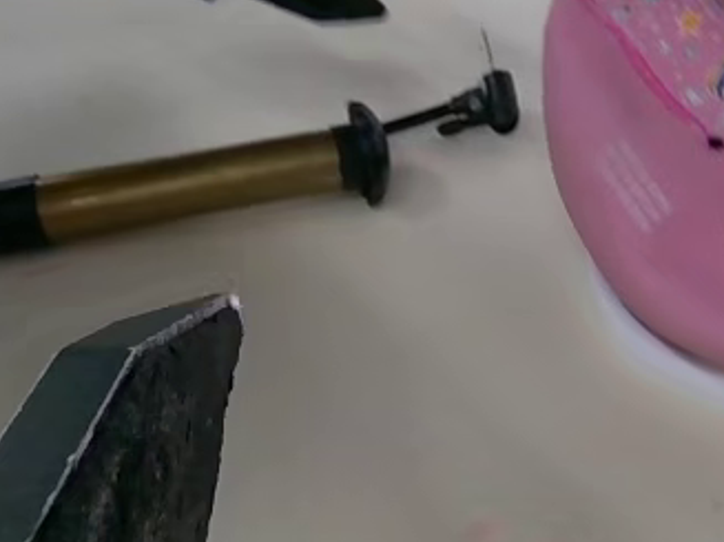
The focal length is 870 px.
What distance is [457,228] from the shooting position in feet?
1.236

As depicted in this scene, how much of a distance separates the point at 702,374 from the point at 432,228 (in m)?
0.132

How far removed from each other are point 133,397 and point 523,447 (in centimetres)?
22.4

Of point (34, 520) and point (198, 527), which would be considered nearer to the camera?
point (34, 520)

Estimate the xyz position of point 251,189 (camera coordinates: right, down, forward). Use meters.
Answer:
(-0.047, -0.036, 0.384)

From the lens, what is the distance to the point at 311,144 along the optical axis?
0.385m

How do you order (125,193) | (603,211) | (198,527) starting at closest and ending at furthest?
(198,527)
(603,211)
(125,193)

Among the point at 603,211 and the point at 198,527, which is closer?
the point at 198,527

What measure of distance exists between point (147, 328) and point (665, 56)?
244 mm

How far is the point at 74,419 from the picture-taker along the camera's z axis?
68 mm

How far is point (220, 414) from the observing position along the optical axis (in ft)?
0.315

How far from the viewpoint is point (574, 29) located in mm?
312

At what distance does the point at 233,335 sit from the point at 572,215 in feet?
0.721

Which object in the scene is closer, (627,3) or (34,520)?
(34,520)

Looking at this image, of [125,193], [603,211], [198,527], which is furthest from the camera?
[125,193]

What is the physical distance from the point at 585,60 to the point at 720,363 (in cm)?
11.6

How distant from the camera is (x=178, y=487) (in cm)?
8.2

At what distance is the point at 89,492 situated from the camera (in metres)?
0.066

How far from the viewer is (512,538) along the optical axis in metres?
0.253

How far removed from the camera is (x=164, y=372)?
8.0cm

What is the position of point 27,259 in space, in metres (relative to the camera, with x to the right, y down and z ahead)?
(-0.138, -0.005, 0.377)

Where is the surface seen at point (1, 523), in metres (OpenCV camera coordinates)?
(-0.024, 0.017, 0.061)
